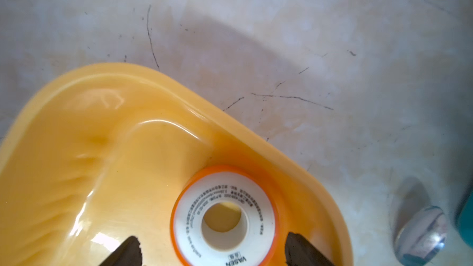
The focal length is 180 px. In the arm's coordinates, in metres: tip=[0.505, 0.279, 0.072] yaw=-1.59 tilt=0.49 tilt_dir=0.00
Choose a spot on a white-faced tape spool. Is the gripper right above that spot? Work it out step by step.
White-faced tape spool: at (237, 250)
Going straight down, the gripper lands at: (216, 214)
Offset right in the picture ≈ 0.013 m
Offset up in the picture ≈ -0.015 m
Picture right, in the arm's axes = (cos(yaw), sin(yaw)) = (cos(-1.59), sin(-1.59)) = (-0.019, -1.000)
Picture up, in the arm's axes = (-sin(yaw), cos(yaw)) = (1.000, -0.019)
Move = offset right × picture right + offset up × picture up = 0.013 × (-0.019, -1.000) + (-0.015) × (1.000, -0.019) = (-0.015, -0.013) m
New position = tip + move = (0.505, 0.279) + (-0.015, -0.013) = (0.490, 0.266) m
Distance to move = √((-0.015)² + (-0.013)²) = 0.01985 m
Lined up (within 0.02 m)? 0.01985 < 0.02, so yes
